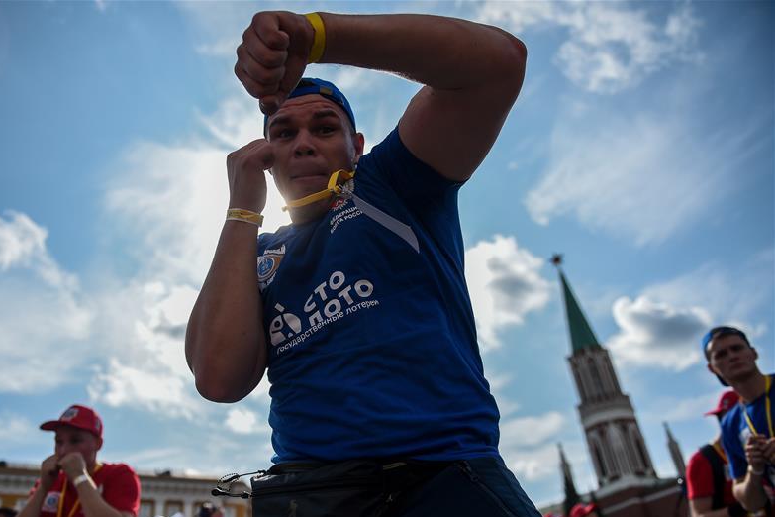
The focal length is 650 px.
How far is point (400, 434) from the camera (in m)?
0.94
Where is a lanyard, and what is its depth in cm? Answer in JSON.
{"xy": [69, 515], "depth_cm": 255.9}
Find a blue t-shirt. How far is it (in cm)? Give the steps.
Location: (374, 325)
Edge pixels: (371, 153), (377, 456)
Size in the image = √((377 − 371)² + (456 − 153)²) = 303 px
Real size ≈ 49.7 cm
Distance from the camera = focal length × real size / size in the image = 650 × 49.7 / 303 = 106.6 cm
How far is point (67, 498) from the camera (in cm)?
263.6
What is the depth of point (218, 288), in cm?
112.4
